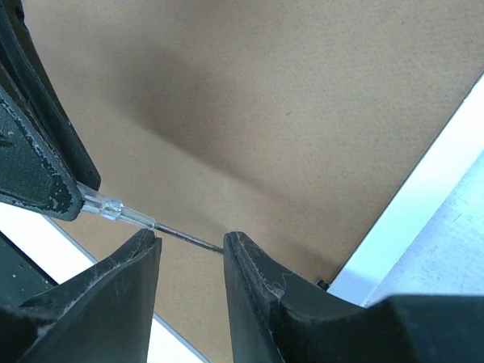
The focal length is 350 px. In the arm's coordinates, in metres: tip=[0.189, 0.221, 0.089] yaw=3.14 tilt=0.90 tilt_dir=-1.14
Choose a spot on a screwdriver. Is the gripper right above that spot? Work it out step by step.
Screwdriver: at (100, 204)
Going straight down, the gripper lands at: (245, 215)
Gap right in the image ≈ -0.031 m
Gap up in the image ≈ 0.014 m
Image right, in the arm's axes = (cos(yaw), sin(yaw)) = (cos(3.14), sin(3.14)) = (-1.000, 0.002)
Image up, in the arm's axes = (-sin(yaw), cos(yaw)) = (-0.002, -1.000)
Move = gap right × image right + gap up × image up = -0.031 × (-1.000, 0.002) + 0.014 × (-0.002, -1.000) = (0.031, -0.014) m
New position = tip + move = (0.189, 0.221) + (0.031, -0.014) = (0.220, 0.207) m
Distance to move = √(0.031² + (-0.014)²) = 0.034 m
Lined up (within 0.02 m)? 0.034 ≥ 0.02, so no
